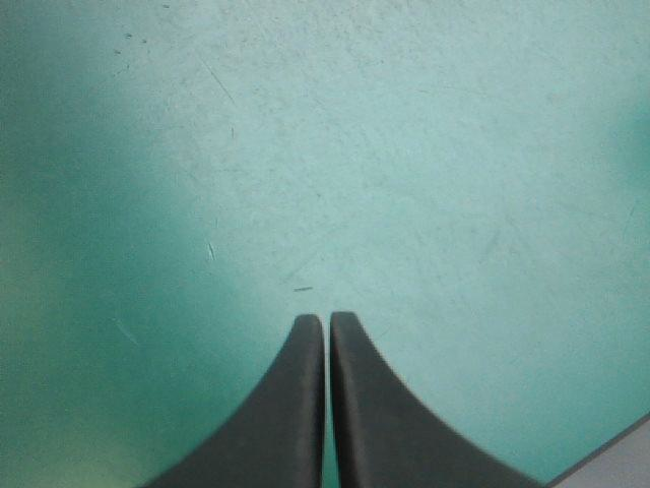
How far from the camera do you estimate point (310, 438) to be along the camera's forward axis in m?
0.069

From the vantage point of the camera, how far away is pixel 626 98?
293mm

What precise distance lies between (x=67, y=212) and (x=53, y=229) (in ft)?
0.035

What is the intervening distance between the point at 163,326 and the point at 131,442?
0.169ft

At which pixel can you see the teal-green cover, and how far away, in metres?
(406,153), 0.279 metres

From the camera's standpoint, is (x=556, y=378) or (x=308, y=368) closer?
(x=308, y=368)

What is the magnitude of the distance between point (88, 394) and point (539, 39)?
31.4cm

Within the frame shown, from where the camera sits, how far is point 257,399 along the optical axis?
0.267 ft

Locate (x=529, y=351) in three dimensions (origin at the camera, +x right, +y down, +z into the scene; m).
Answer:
(0.099, 0.063, 0.241)

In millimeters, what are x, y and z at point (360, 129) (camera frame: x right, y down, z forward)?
(22, -51, 284)

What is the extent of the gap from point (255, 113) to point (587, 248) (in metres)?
0.192

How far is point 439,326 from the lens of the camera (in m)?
0.245

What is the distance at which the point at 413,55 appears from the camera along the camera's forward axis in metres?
0.302

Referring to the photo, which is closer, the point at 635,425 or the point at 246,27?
the point at 635,425

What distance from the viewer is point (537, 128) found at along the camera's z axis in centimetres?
28.5

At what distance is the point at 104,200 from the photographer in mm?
267

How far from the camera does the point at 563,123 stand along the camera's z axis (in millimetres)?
287

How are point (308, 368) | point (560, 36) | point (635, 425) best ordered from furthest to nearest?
1. point (560, 36)
2. point (635, 425)
3. point (308, 368)
